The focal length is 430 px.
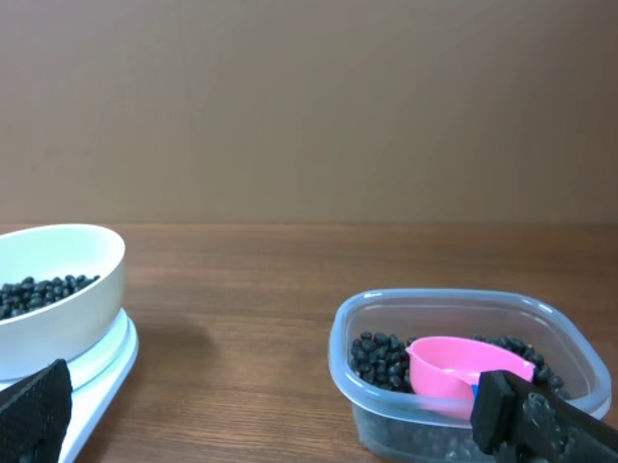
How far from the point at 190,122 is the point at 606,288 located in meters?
0.538

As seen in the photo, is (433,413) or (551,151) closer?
(433,413)

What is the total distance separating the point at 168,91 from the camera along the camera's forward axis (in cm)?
57.4

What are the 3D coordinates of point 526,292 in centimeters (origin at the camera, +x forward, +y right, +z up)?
(46.5, 22.8, -6.4)

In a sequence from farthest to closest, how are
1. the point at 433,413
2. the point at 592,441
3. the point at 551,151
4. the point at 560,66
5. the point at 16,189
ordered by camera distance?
the point at 16,189 > the point at 551,151 > the point at 560,66 > the point at 433,413 > the point at 592,441

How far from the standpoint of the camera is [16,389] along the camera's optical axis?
7.4 cm

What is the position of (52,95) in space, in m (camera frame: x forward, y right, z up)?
(0.588, -0.370, 0.196)

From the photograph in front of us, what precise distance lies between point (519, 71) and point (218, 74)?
0.375 m

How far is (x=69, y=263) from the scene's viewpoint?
0.411m

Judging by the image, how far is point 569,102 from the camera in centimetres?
54.4

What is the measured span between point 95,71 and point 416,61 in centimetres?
42.7

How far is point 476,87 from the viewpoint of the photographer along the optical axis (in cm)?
54.4

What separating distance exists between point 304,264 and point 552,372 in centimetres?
29.5

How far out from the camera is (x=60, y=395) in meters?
0.086

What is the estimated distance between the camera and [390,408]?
0.793 feet

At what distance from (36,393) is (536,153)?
0.620 m

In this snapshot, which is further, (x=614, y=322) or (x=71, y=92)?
(x=71, y=92)

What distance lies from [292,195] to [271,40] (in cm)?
21.1

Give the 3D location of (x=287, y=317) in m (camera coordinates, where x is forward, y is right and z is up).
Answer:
(0.433, -0.023, -0.087)

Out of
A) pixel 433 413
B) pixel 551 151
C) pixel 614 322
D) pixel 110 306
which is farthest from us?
pixel 551 151

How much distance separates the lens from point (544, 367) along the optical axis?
302 mm

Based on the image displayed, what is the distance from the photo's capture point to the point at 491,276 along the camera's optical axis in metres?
0.497

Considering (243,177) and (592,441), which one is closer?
(592,441)
